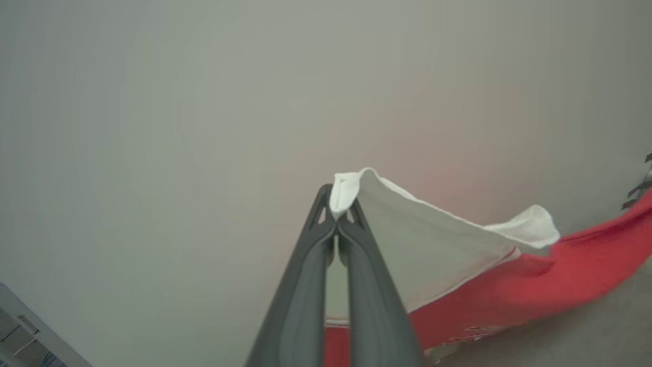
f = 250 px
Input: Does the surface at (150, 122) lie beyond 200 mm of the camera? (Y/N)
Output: Y.
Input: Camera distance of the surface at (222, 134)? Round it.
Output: 25 cm.
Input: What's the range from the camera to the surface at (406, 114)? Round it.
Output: 29 cm.
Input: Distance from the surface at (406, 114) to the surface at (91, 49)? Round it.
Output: 31 cm.
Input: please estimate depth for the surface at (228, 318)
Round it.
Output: 36 cm.
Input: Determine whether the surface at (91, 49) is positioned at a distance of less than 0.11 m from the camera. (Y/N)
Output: N.
